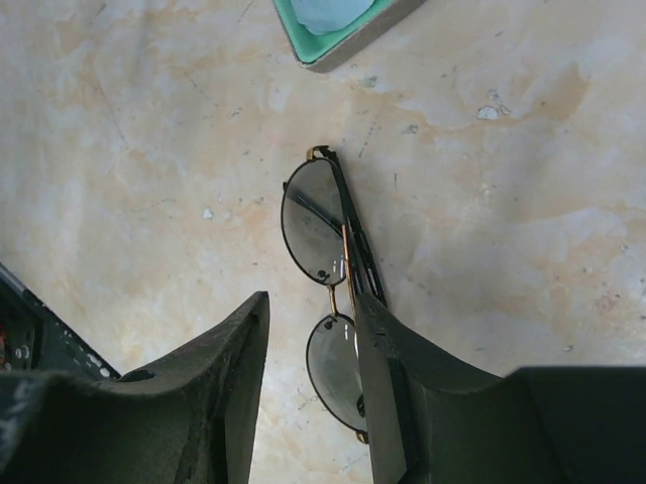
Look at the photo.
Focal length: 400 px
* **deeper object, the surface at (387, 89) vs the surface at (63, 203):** The surface at (63, 203)
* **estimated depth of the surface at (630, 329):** 146 mm
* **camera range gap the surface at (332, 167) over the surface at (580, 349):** 40 mm
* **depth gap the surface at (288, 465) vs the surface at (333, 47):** 64 mm
